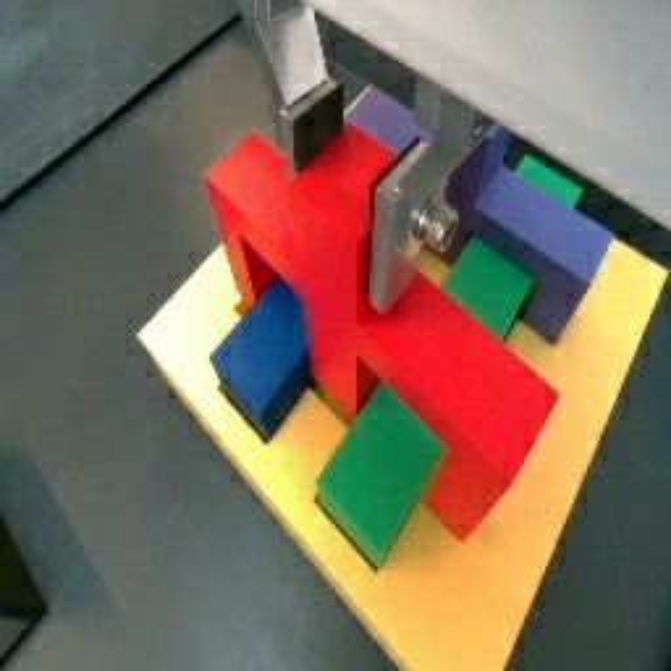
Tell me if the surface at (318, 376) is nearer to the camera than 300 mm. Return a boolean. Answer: true
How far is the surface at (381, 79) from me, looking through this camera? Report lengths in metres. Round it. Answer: 0.41 m
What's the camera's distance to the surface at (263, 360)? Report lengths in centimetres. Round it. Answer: 21 cm
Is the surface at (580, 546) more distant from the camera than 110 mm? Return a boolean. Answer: true
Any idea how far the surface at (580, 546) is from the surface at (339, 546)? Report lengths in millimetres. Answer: 151 mm
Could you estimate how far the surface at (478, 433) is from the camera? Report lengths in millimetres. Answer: 134 mm
